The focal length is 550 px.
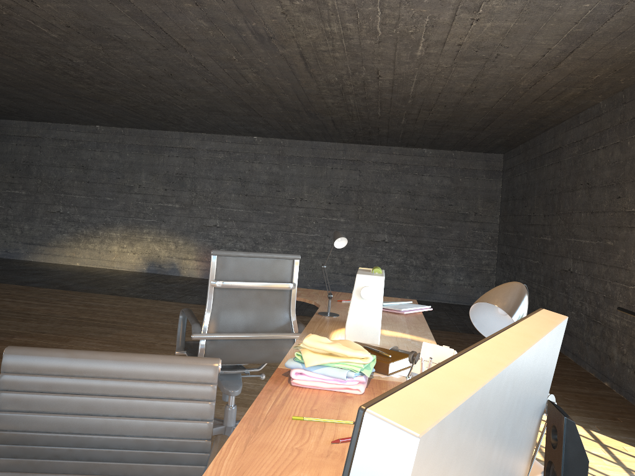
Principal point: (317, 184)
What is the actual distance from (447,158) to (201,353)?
7.58 m

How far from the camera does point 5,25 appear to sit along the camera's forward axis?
4394mm

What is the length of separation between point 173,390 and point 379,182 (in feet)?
27.6

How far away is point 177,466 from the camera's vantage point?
127 cm

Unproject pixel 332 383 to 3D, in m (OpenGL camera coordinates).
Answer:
(0.04, -0.54, -1.50)

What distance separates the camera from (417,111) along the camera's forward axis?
6394 millimetres

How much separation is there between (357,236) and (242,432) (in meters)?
8.38

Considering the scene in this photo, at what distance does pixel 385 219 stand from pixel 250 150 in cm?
268

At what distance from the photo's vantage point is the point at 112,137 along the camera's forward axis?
10.1 meters

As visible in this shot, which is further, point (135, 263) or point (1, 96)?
point (135, 263)

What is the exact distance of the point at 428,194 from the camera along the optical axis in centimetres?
941

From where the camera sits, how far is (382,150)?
9.55m

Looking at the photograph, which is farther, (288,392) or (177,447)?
(288,392)

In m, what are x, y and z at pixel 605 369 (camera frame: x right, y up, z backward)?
(2.44, -1.56, -4.64)

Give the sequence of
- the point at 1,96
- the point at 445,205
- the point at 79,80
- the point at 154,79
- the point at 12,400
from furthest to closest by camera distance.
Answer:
the point at 445,205 > the point at 1,96 > the point at 79,80 > the point at 154,79 > the point at 12,400

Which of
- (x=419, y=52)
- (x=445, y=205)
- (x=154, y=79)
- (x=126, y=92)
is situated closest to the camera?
(x=419, y=52)

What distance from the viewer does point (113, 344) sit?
454cm

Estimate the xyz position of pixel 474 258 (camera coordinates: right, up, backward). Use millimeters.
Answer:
(2647, -1240, -9252)

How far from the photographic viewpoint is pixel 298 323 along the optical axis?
270 centimetres

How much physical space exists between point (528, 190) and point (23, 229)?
29.0 feet

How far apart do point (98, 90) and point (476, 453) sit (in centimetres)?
712

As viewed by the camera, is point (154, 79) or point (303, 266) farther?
point (303, 266)

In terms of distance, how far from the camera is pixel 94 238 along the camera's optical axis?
10.0 metres
